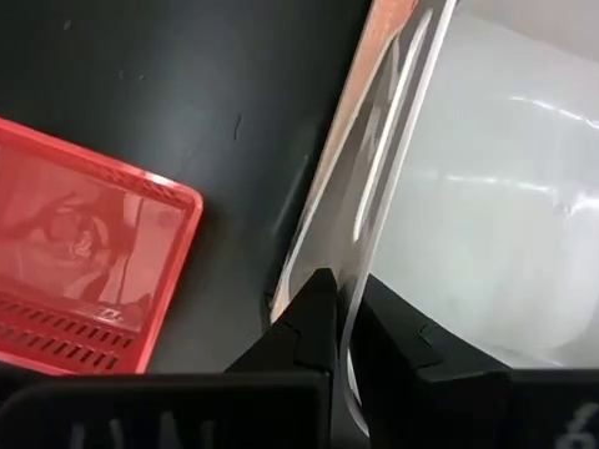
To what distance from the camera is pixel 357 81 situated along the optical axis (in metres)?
0.30

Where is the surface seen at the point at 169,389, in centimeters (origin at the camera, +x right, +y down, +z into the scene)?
(-1.1, 1.4, 3.4)

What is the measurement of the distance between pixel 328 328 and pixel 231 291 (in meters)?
0.22

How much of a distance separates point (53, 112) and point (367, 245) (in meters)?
0.26

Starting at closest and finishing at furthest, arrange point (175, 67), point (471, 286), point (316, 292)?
1. point (316, 292)
2. point (471, 286)
3. point (175, 67)

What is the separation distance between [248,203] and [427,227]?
0.426ft

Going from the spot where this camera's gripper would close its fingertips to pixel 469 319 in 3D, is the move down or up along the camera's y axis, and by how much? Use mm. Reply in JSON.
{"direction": "down", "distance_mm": 34}

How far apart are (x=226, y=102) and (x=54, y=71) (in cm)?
11.3

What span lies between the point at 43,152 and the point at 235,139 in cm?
12.0

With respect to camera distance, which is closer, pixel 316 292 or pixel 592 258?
pixel 316 292

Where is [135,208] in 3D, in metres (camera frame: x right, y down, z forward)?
(-0.116, -0.011, 0.291)

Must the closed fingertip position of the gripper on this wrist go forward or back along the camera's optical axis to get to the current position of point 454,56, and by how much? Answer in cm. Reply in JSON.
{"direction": "forward", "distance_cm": 9.0}

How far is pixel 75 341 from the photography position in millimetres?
270

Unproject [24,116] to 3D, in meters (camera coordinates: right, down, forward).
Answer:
(-0.179, -0.070, 0.267)

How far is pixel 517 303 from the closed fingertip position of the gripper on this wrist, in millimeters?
172

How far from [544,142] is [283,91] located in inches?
6.76

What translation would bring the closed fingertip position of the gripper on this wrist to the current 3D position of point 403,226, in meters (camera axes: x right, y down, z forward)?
(0.040, -0.018, 0.096)

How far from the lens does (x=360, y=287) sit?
88mm

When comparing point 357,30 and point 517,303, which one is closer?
point 517,303

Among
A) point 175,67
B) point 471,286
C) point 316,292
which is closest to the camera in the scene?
point 316,292

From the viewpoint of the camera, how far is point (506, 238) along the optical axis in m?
0.23

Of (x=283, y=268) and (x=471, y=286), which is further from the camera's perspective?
(x=283, y=268)

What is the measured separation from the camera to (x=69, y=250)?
289 millimetres

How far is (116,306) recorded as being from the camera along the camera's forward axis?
0.29 m

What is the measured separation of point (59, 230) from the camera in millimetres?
288

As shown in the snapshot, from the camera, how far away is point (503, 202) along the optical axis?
0.23 meters

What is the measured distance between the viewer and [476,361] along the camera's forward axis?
0.200 feet
